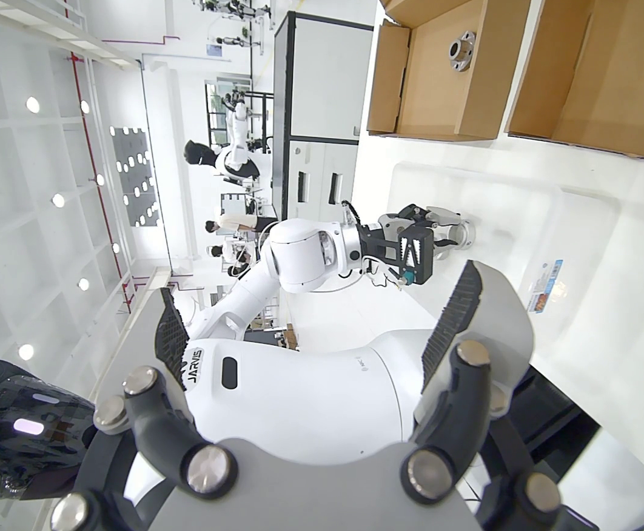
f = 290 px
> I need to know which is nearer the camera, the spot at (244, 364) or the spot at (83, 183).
the spot at (244, 364)
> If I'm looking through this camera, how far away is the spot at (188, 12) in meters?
4.49 m
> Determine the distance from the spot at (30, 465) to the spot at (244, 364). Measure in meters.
0.32 m
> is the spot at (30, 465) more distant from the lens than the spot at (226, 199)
nope
